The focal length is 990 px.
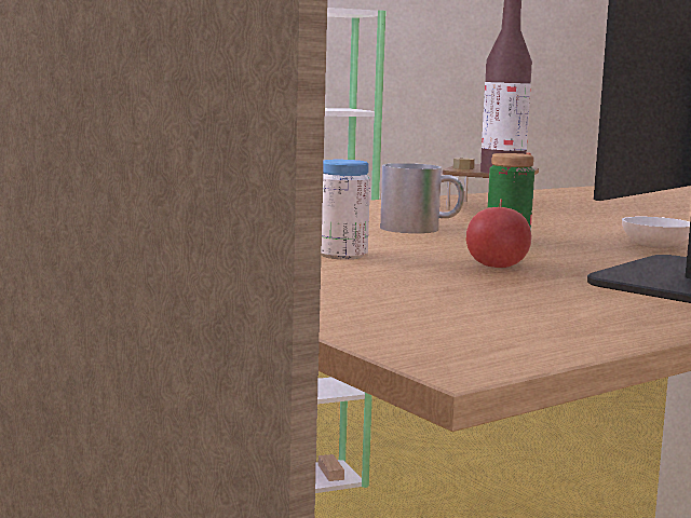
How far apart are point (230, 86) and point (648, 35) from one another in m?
0.501

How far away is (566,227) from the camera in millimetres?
1555

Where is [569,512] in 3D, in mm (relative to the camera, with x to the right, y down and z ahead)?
(603, 681, 2662)

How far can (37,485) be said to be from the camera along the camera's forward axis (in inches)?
41.67

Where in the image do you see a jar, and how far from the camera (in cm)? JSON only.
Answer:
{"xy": [346, 209], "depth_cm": 121.6}

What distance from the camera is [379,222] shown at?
1541 millimetres

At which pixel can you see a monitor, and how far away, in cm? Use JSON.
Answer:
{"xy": [690, 131], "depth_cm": 108.6}

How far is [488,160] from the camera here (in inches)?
65.26

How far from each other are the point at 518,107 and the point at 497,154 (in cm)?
30.2

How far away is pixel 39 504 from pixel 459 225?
2.507 ft

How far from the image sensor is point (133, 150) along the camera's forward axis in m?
0.789

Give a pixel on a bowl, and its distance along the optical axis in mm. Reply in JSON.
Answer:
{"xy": [656, 234], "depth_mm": 1364}

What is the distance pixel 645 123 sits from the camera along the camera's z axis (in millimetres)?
996

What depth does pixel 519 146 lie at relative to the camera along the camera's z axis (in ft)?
5.401

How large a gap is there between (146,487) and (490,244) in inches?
20.73

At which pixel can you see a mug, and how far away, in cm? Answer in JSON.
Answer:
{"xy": [415, 198], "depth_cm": 143.9}

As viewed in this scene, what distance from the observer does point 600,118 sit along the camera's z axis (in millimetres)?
936

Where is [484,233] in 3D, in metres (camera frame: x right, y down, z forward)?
(0.165, -0.030, 1.178)
